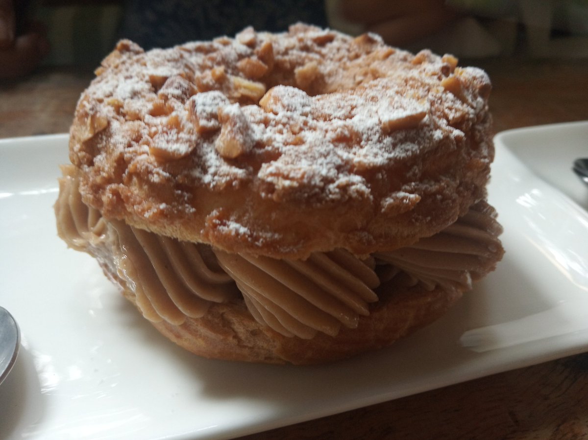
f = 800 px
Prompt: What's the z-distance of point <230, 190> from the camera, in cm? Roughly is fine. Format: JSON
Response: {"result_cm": 16}

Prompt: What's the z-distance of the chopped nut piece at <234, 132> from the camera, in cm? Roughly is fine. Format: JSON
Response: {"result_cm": 16}

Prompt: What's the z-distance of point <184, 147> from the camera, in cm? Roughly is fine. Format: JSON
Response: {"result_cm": 16}

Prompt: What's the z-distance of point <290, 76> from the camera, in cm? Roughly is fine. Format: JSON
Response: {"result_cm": 22}

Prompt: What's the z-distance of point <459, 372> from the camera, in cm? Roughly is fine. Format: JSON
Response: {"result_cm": 17}

